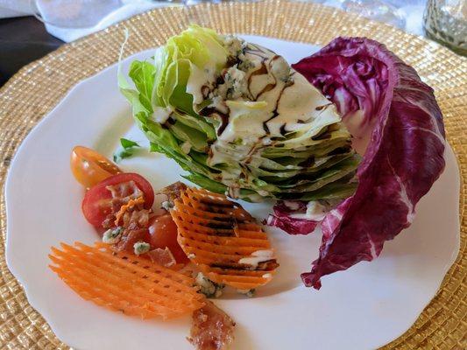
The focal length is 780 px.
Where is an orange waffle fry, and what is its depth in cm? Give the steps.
Position in the image: (124, 281)
Edges: (49, 256), (201, 305)
Apparent size = √((201 - 49)² + (305 - 256)²) = 160 px
True size ≈ 7.7 cm
Depth = focal length · true size / apparent size = 780 · 7.7 / 160 = 37.5 cm
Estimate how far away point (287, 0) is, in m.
0.557
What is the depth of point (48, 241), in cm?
39.9
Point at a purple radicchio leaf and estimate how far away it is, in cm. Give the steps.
Position in the image: (384, 144)
Edges: (370, 260), (380, 45)
Apparent size = √((380 - 370)² + (260 - 45)²) = 215 px
True size ≈ 10.2 cm
Depth = focal length · true size / apparent size = 780 · 10.2 / 215 = 37.0 cm
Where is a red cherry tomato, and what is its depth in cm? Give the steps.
Position in the image: (104, 196)
Edges: (82, 210), (146, 181)
Apparent size = √((146 - 82)² + (210 - 181)²) = 70 px
True size ≈ 3.7 cm
Depth = focal length · true size / apparent size = 780 · 3.7 / 70 = 41.2 cm
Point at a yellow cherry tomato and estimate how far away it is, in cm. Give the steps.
Position in the image: (90, 166)
Edges: (70, 158), (117, 173)
Apparent size = √((117 - 70)² + (173 - 158)²) = 49 px
True size ≈ 2.7 cm
Depth = focal length · true size / apparent size = 780 · 2.7 / 49 = 43.0 cm
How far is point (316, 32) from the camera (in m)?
0.531
